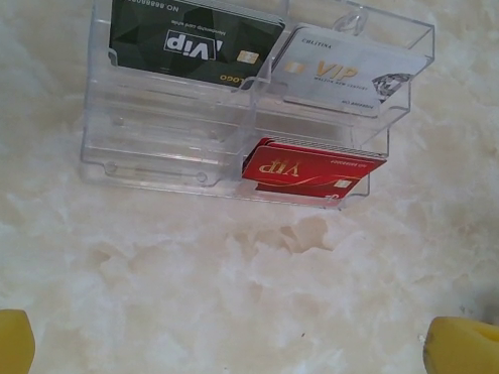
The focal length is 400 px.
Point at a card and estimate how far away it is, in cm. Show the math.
Position in the image: (166, 31)
Edge pixels: (111, 20), (267, 57)
Apparent size = √((267 − 111)² + (57 − 20)²) = 160 px
Actual size ≈ 8.6 cm
Depth = focal length × actual size / apparent size = 400 × 8.6 / 160 = 21.5 cm
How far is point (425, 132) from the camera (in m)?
0.353
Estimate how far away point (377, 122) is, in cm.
33.5
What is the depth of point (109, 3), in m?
0.203
